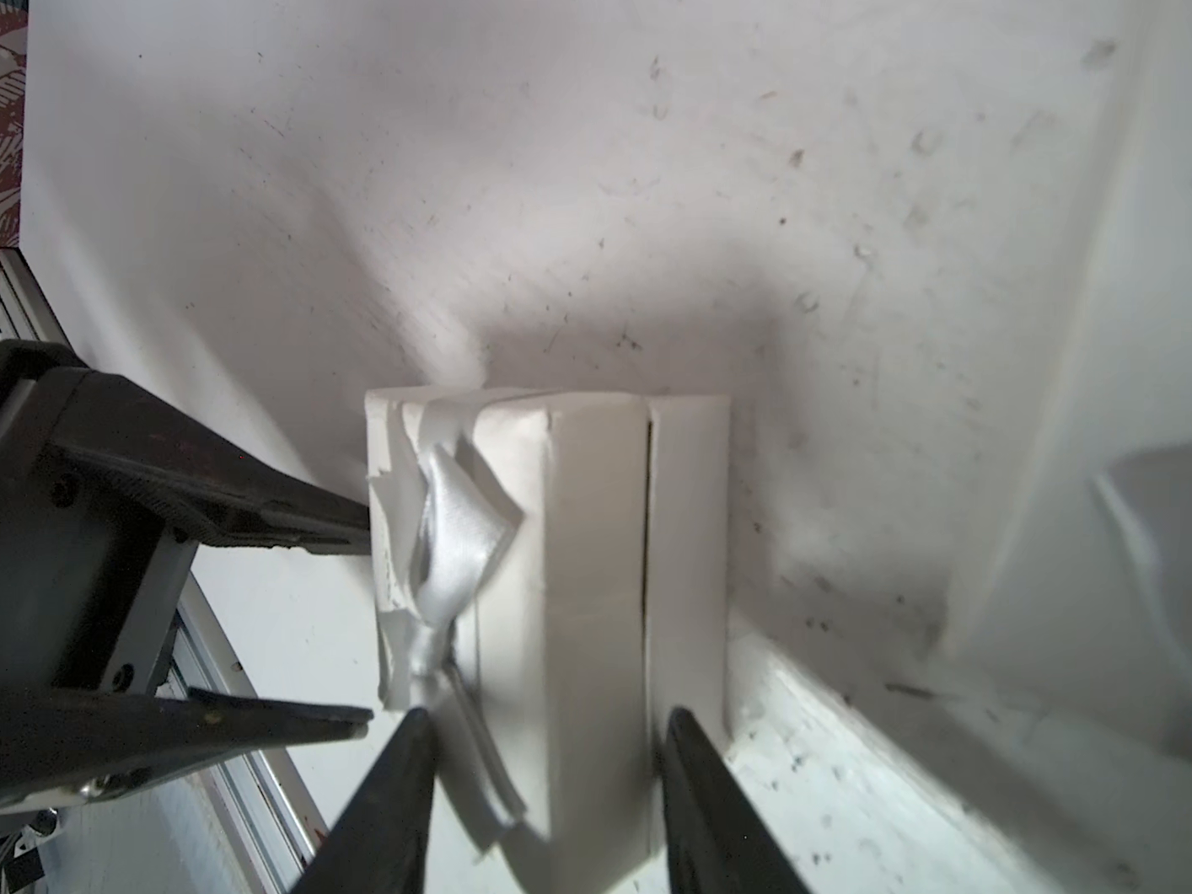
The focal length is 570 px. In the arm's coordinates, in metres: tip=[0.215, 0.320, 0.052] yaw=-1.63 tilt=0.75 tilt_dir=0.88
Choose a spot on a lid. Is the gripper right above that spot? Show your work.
Lid: at (563, 529)
Spot straight below the gripper: (549, 737)
Gap right in the picture: about 0.009 m
Gap up in the picture: about 0.036 m
Picture right, in the arm's axes = (cos(yaw), sin(yaw)) = (cos(-1.63), sin(-1.63)) = (-0.059, -0.998)
Picture up, in the arm's axes = (-sin(yaw), cos(yaw)) = (0.998, -0.059)
Move = gap right * picture right + gap up * picture up = 0.009 * (-0.059, -0.998) + 0.036 * (0.998, -0.059) = (0.035, -0.011) m
Goal = tip + move = (0.215, 0.320) + (0.035, -0.011) = (0.250, 0.309) m
Distance to move = sqrt(0.035^2 + (-0.011)^2) = 0.037 m
Lined up (within 0.02 m)? 0.037 >= 0.02, so no
